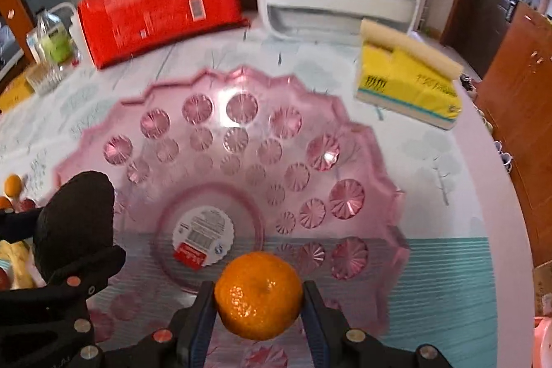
**Is the orange tangerine over 8.1 cm wide? Answer yes or no.**
No

**Toward the yellow tissue pack: must the orange tangerine shift left or right in the frame?**
right

**which direction does the avocado have to move sideways to be centered in the pic?**
right

**From the camera's point of view, does the orange tangerine need to move closer or farther to get to the yellow tissue pack?**
farther

**Camera-relative depth: does the avocado move closer or farther to get to the yellow tissue pack?**
farther

**The orange tangerine is the goal: which vertical direction on screen gets the yellow tissue pack there?**
down

**On the screen, to get to the avocado, which vertical direction does the yellow tissue pack need to take?**
down

